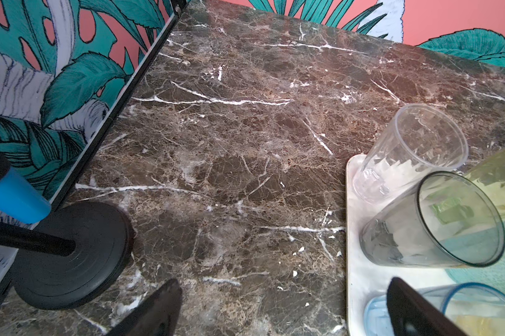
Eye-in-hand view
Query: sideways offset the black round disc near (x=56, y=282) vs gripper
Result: 247 mm to the left.
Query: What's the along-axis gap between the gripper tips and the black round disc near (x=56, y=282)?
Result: Approx. 90 mm.
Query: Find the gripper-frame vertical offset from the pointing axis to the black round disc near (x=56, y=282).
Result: 119 mm down.
